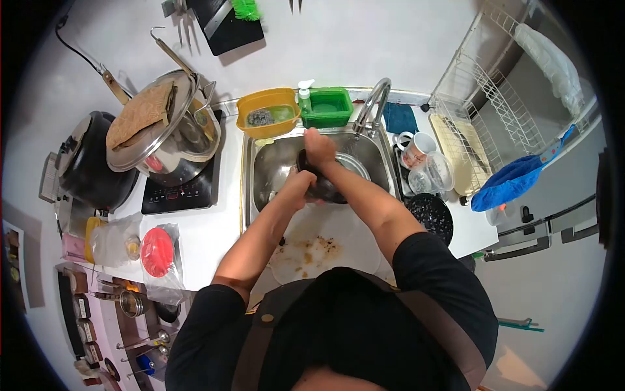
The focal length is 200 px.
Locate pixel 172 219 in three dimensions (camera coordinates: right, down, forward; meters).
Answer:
(-0.413, 0.069, 0.512)

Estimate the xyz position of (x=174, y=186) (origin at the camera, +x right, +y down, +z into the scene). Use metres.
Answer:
(-0.396, -0.032, 0.503)

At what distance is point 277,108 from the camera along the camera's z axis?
24.07 inches

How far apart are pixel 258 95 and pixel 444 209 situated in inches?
26.15

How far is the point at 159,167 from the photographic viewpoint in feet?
1.59

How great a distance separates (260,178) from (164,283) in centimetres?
47.1

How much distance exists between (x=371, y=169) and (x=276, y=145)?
329mm

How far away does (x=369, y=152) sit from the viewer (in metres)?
0.63

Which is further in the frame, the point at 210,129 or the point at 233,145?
the point at 233,145

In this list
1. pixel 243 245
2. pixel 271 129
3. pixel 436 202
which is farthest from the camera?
pixel 271 129

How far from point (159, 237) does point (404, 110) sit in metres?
0.91

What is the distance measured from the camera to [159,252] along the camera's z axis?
45.0 centimetres

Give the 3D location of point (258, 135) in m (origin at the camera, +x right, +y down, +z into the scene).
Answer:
(-0.156, -0.199, 0.607)

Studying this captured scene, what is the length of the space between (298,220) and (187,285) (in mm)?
378

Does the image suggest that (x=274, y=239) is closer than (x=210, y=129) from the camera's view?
Yes

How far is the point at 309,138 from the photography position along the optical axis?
1.537 feet

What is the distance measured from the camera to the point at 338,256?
0.48 m

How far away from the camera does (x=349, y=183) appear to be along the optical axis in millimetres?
403

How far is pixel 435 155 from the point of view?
486 millimetres

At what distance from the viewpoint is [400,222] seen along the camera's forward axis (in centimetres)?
29.5

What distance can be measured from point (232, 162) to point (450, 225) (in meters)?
0.67

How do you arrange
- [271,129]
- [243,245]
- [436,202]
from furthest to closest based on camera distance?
[271,129]
[436,202]
[243,245]

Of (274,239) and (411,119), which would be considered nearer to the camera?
(274,239)
